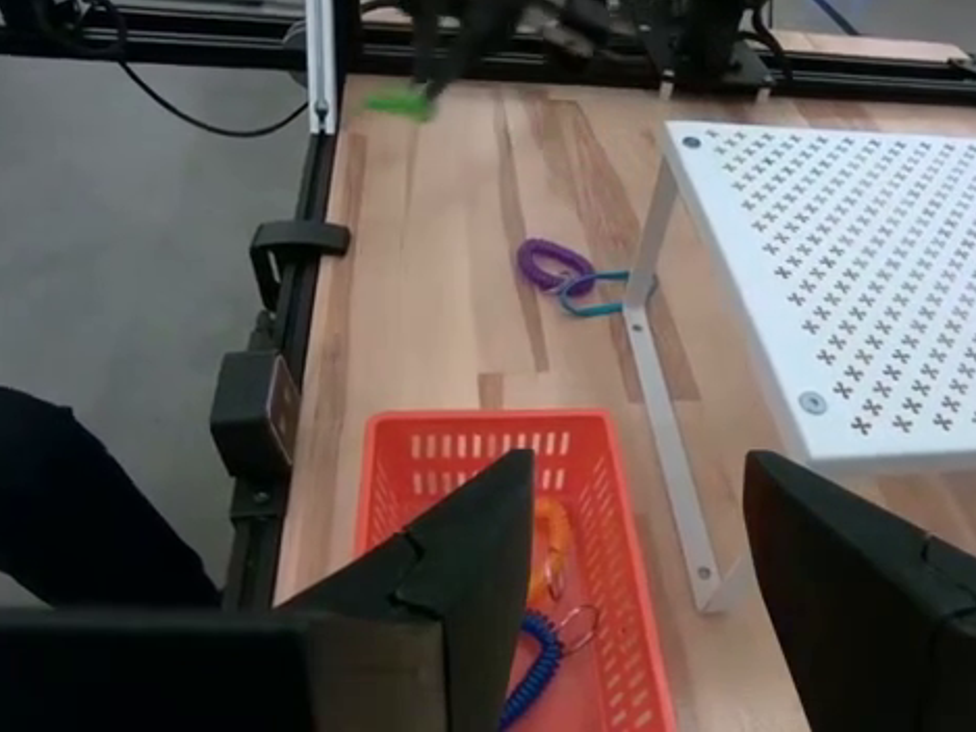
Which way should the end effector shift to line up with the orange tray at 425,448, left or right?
Left, no doubt.
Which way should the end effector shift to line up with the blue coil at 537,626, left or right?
Left, no doubt.
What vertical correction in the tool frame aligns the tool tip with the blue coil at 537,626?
For the arm to point straight at the blue coil at 537,626, its up/down shift in the gripper's own frame is 15.7 cm down.
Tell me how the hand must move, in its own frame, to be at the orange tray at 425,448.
You'd move 8.2 cm left, 9.5 cm down and 18.9 cm forward.
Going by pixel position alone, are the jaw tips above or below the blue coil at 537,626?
The jaw tips appear above the blue coil at 537,626 in the photo.
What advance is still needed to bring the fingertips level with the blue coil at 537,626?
The blue coil at 537,626 is 14.0 cm ahead.
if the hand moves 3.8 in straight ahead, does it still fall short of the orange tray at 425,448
Yes.
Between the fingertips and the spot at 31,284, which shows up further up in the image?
The spot at 31,284 is further up in the image.
